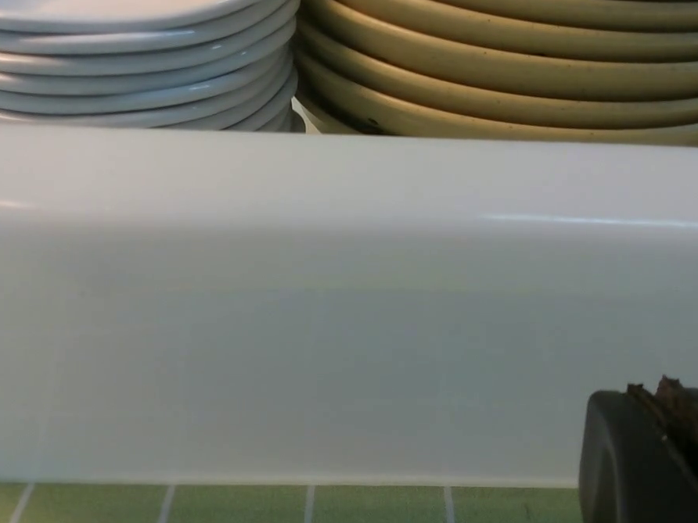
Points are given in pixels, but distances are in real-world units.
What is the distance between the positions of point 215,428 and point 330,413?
3.5 cm

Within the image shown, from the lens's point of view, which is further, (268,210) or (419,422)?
(419,422)

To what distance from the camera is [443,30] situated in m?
0.26

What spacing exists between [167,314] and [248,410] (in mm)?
45

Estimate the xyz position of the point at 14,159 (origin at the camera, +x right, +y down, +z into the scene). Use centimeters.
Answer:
(-7.0, -2.1, 15.4)

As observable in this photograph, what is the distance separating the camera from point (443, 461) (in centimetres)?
22.0

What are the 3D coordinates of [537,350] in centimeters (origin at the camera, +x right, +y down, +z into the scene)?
(4.8, 2.2, 17.6)

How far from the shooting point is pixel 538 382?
0.612 feet

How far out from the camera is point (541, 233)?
147 mm

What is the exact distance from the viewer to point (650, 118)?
0.880ft

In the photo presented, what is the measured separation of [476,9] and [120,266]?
16.3 centimetres

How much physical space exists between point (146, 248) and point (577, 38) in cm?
17.1

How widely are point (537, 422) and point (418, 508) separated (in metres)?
0.05

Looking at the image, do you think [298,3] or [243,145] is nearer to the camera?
[243,145]

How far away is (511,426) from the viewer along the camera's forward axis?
20.3cm

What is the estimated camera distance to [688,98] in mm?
268

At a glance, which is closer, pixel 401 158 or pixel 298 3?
pixel 401 158

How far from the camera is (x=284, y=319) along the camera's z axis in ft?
0.56

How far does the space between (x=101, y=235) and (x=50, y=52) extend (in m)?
0.10

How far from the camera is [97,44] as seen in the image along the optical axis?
0.22 metres

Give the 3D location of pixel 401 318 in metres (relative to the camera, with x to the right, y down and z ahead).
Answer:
(0.013, 0.014, 0.168)
